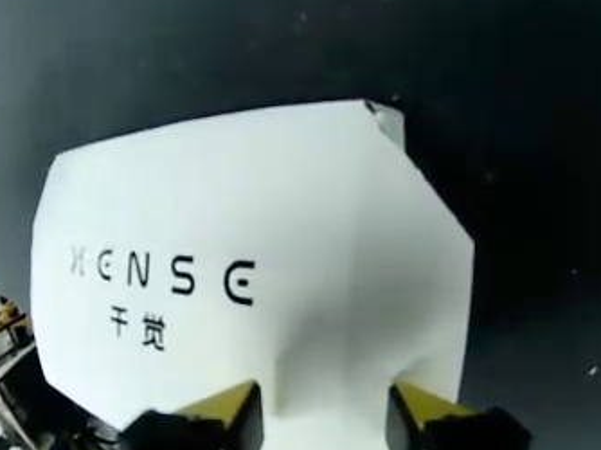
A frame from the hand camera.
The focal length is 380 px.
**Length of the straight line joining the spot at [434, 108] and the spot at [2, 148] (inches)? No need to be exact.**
Looks like 17 inches.

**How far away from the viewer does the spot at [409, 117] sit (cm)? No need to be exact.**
14 centimeters or so.

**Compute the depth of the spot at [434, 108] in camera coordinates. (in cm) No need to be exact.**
14 centimeters.

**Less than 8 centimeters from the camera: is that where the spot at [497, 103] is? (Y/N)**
N

